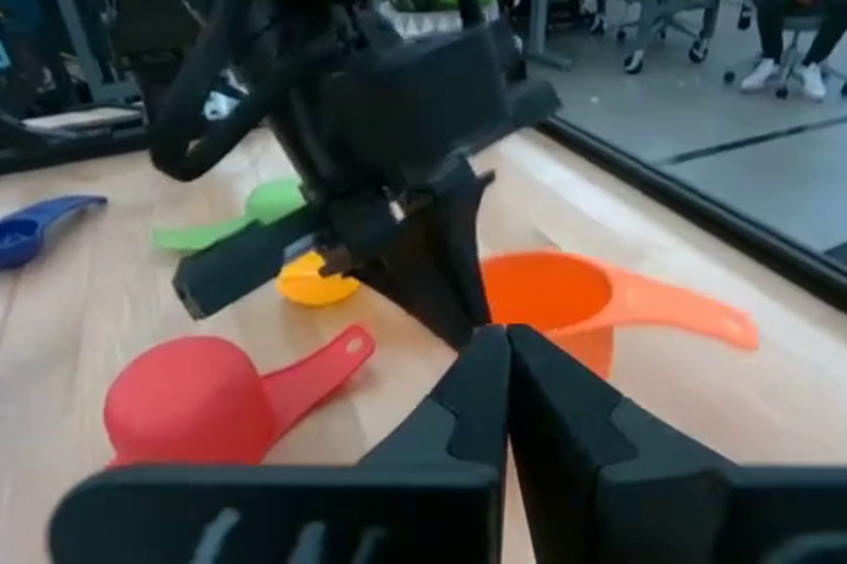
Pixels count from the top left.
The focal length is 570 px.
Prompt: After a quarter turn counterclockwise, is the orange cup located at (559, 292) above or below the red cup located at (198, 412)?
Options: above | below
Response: above

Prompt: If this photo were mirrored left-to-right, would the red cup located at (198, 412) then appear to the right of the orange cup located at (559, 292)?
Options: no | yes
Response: yes

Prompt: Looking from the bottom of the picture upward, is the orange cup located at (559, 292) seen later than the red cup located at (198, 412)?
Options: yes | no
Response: yes

